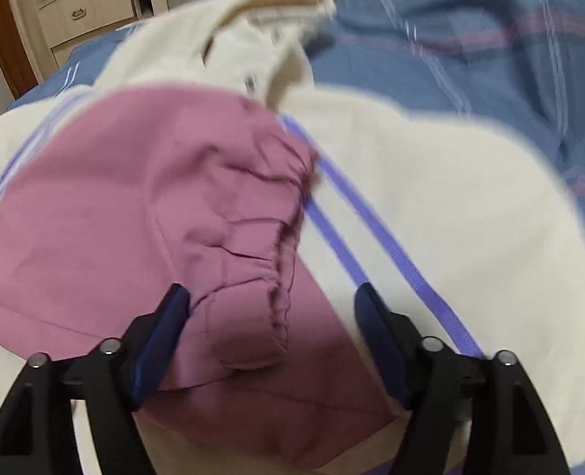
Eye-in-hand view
**Question:** What's the distance to point (366, 116) from the camera position? A rough figure will do. Answer in a sentence.
**Answer:** The camera is 20 centimeters from point (366, 116).

**Question:** the depth at point (145, 288)? A rough figure will do. Tell me briefly.
**Answer:** Depth: 11 centimeters.

**Question:** Can you tell how far point (150, 71) is from the camera? A rough figure will do. Tell me briefly.
**Answer:** 22 centimeters.

**Question:** Which is nearer to us in this shot, point (493, 134) or point (128, 15)? Answer in a sentence.
**Answer:** The nearer one is point (493, 134).

